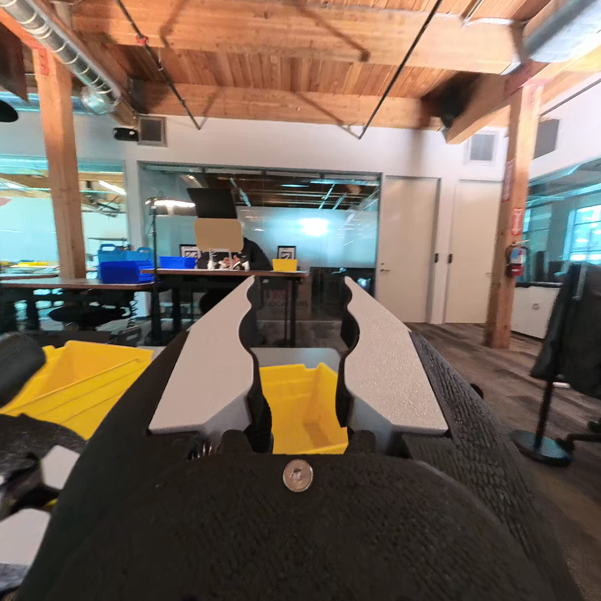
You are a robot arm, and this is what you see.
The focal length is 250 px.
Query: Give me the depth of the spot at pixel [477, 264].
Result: ~427.6cm
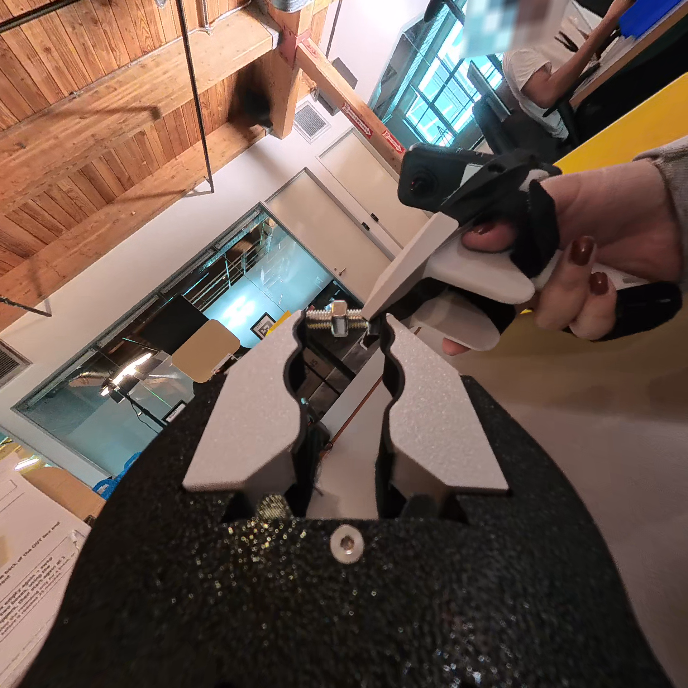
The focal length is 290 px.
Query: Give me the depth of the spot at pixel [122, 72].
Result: ~250.7cm
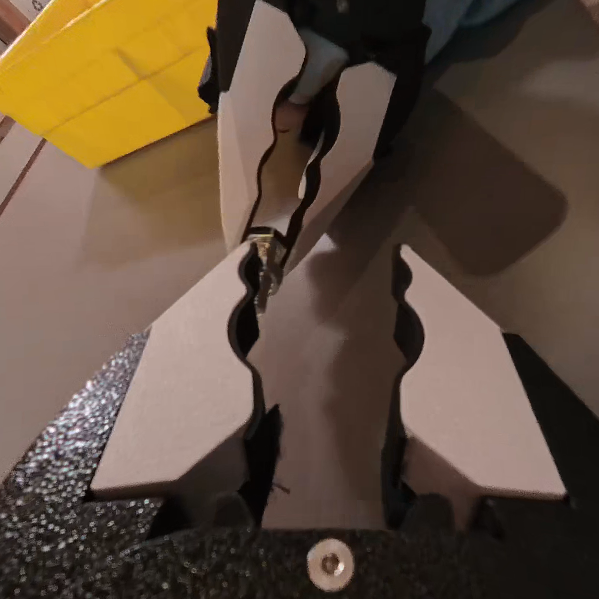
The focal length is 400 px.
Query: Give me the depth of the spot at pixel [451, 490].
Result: ~6.5cm
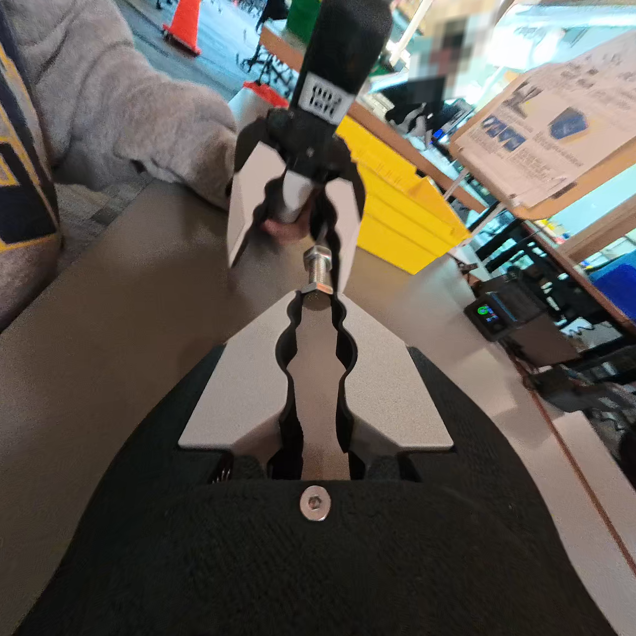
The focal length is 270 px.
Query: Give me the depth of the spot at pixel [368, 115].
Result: ~64.7cm
